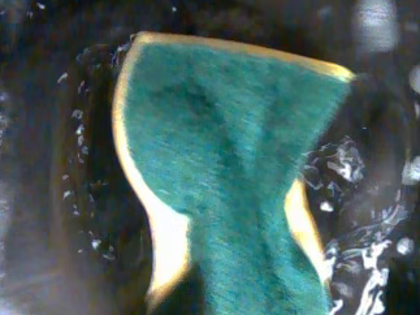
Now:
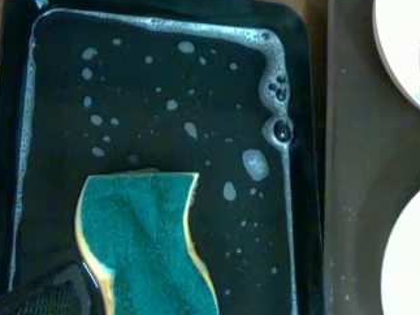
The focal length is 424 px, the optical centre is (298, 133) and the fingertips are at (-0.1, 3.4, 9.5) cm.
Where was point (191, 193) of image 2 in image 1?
[327, 116]
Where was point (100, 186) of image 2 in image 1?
[163, 66]
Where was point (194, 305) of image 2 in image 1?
[290, 287]
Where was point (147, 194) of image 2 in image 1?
[250, 98]
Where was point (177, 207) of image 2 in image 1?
[295, 138]
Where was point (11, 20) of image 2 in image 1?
out of view
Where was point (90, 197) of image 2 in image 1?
[142, 86]
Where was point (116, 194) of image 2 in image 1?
[192, 83]
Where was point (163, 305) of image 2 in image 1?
[249, 288]
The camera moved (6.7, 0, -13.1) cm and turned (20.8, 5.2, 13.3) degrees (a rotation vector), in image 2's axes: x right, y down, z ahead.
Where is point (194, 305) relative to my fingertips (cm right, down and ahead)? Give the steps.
Same point in image 1: (290, 287)
Lens distortion: small
Without the rotation = (290, 287) rotated by (-20.8, -5.2, -13.3) degrees = (310, 500)
Parallax in y = 500 - 305 = 195 px
Pixels from centre = 500 - 133 = 367 px
Depth = (focal length × move down - pixels from centre × move ahead) / parallax = (424 × 0 - 367 × (-13.1)) / 195 = (0 - (-4807.7)) / 195 = 4807.7 / 195 = 24.7 cm
Right of the camera = (x - centre x) × depth / focal length = (194 - 298) × 24.7 / 424 = -6.1 cm
Down from the camera = (y - centre y) × depth / focal length = (305 - 133) × 24.7 / 424 = 10.0 cm
Offset = (right, down, depth) - fingertips = (-6.1, 10.0, 24.7) - (-0.1, 3.4, 9.5) = (-6.0, 6.6, 15.2) cm
Between the fingers? no
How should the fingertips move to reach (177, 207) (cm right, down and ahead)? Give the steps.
Same point in image 1: (295, 138)
Lens distortion: small
Without the rotation = (295, 138) rotated by (-20.8, -5.2, -13.3) degrees = (275, 304)
Parallax in x = 275 - 177 = 98 px
Pixels from centre = 275 - 298 = -23 px
Depth = (focal length × move right - pixels from centre × move ahead) / parallax = (424 × 6.7 - (-23) × (-13.1)) / 98 = (2840.8 - 301.3) / 98 = 2539.5 / 98 = 25.9 cm
Right of the camera = (x - centre x) × depth / focal length = (177 - 298) × 25.9 / 424 = -7.4 cm
Down from the camera = (y - centre y) × depth / focal length = (207 - 133) × 25.9 / 424 = 4.5 cm
Offset = (right, down, depth) - fingertips = (-7.4, 4.5, 25.9) - (-0.1, 3.4, 9.5) = (-7.3, 1.1, 16.4) cm
Between the fingers? no
